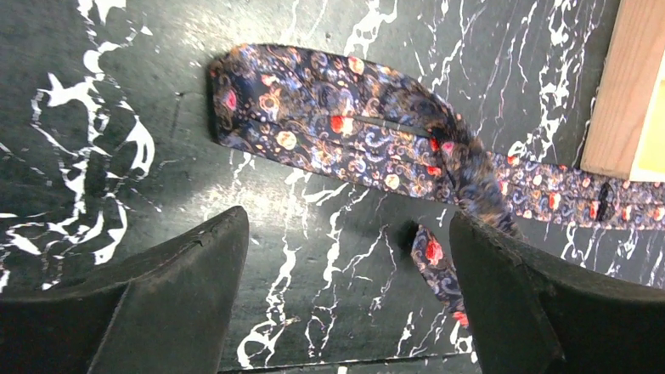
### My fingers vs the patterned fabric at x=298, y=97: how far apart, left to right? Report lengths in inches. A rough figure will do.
It comes to 1 inch left.

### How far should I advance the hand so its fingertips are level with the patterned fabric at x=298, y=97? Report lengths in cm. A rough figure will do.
7 centimeters from the fingertips.

